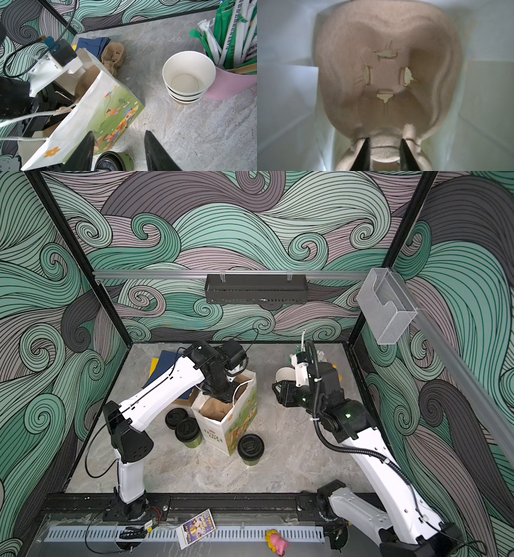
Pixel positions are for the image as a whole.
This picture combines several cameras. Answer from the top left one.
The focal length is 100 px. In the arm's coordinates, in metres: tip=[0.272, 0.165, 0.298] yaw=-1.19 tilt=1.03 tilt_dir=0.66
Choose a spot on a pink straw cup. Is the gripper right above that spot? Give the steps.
Pink straw cup: at (230, 86)
Going straight down, the gripper lands at: (157, 137)
Error right in the picture ≈ 0.176 m
Error up in the picture ≈ 0.087 m
Picture right, in the arm's axes = (cos(yaw), sin(yaw)) = (cos(-1.19), sin(-1.19)) = (0.372, -0.928)
Picture up, in the arm's axes = (-sin(yaw), cos(yaw)) = (0.928, 0.372)
Move = error right · picture right + error up · picture up = 0.176 · (0.372, -0.928) + 0.087 · (0.928, 0.372) = (0.146, -0.131) m
Target = tip + move = (0.272, 0.165) + (0.146, -0.131) = (0.418, 0.034) m
Distance to move = √(0.146² + (-0.131)²) = 0.196 m
Lined up (within 0.02 m)? 0.196 ≥ 0.02, so no
